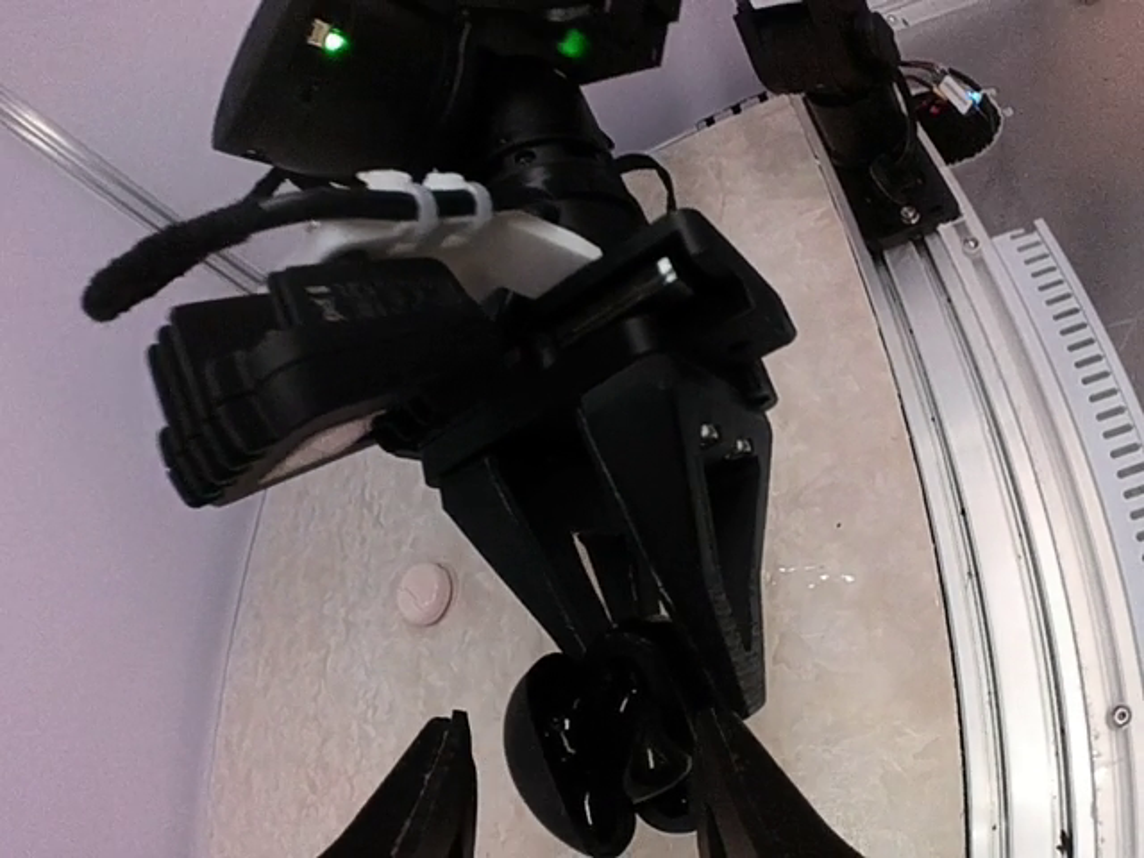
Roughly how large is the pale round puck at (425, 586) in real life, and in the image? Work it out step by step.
Actual size ~ 4.6 cm
Opposite edges: (425, 563), (425, 624)
Size in the image = 624 - 563 = 61 px
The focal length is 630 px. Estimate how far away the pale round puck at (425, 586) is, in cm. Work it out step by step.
Depth = focal length * actual size / size in the image = 630 * 4.6 / 61 = 47.5 cm
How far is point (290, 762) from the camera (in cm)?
48.0
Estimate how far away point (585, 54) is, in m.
0.181
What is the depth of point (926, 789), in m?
0.221
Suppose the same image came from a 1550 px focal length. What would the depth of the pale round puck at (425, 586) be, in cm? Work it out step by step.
Depth = focal length * actual size / size in the image = 1550 * 4.6 / 61 = 116.9 cm
